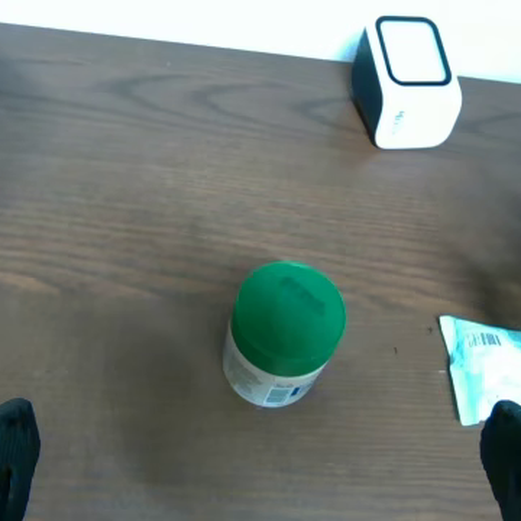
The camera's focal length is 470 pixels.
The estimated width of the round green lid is 2.4 inches.
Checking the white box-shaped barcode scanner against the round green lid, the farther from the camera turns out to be the white box-shaped barcode scanner.
